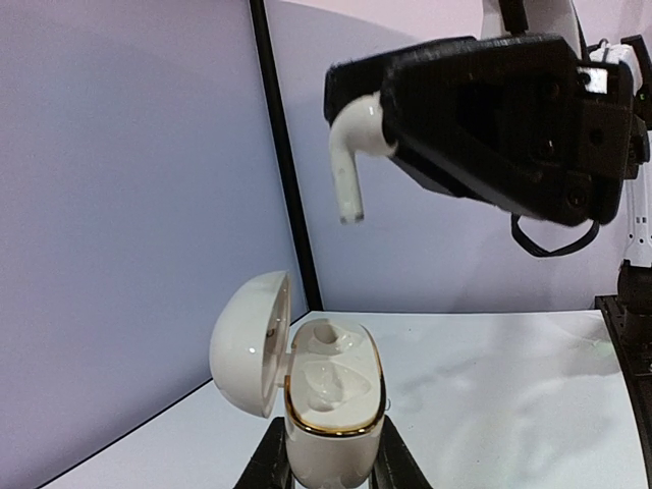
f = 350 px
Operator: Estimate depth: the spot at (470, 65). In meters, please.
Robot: roughly 0.083 m
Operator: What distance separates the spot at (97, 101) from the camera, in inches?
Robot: roughly 19.2 in
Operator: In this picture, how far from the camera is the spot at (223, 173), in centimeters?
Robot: roughly 73.9 cm
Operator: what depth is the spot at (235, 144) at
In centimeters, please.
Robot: roughly 77.1 cm
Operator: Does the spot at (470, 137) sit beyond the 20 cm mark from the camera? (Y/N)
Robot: N
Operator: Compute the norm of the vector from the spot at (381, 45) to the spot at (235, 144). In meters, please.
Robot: roughly 0.407 m
